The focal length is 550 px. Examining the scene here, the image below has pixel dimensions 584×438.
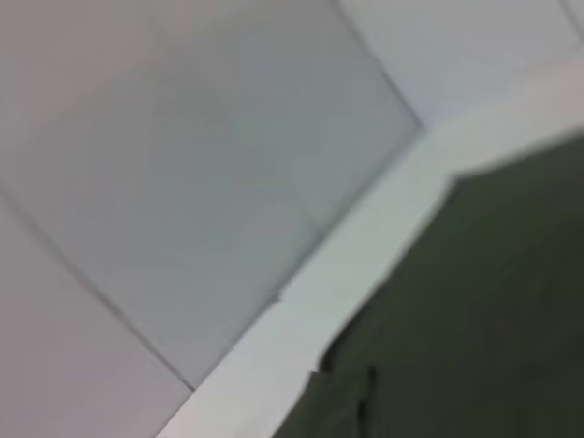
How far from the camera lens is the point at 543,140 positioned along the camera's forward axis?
0.780 metres

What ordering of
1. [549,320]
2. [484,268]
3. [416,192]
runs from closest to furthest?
[549,320]
[484,268]
[416,192]

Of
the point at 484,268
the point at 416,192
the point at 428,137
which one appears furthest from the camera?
the point at 428,137

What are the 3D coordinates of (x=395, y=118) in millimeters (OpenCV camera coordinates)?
(227, -237, 1281)

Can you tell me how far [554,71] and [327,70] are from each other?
446 mm

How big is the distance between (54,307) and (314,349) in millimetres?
409

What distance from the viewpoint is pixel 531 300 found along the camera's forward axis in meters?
0.486

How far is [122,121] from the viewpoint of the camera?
3.100ft

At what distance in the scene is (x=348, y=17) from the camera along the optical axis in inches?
49.04

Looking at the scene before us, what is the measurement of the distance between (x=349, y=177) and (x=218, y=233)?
1.103 ft

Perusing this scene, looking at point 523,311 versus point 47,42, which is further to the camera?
point 47,42

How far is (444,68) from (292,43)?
328mm

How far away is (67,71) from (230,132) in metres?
0.296

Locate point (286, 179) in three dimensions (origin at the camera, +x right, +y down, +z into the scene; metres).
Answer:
(-0.021, -0.083, 1.101)

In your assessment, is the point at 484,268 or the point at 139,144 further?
the point at 139,144

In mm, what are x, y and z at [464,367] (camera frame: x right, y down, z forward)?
(142, 125, 474)

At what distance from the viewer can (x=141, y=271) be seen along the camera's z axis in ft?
3.018

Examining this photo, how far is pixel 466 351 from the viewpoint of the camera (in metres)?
0.490

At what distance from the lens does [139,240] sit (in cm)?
92.7

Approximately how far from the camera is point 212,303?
3.194 ft

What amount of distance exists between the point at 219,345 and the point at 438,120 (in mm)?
715

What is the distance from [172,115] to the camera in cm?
99.5

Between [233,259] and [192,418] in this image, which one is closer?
[192,418]
